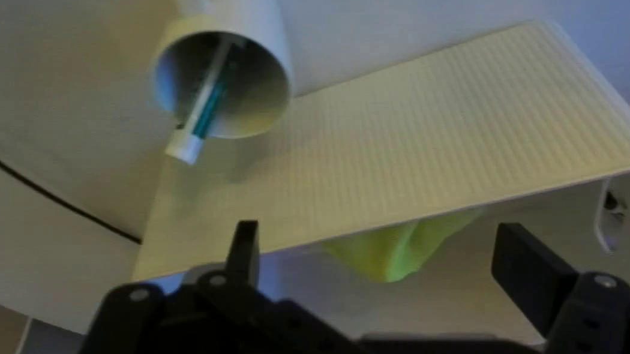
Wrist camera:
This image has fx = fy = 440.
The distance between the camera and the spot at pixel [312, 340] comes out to nine centimetres.
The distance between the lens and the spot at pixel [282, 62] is twenty-five centimetres.
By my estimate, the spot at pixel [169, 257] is thirty-two centimetres from the camera.
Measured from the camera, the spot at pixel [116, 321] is ten centimetres away.
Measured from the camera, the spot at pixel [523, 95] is twenty-nine centimetres away.
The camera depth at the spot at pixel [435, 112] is thirty centimetres.
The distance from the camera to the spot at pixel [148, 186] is fifty centimetres.
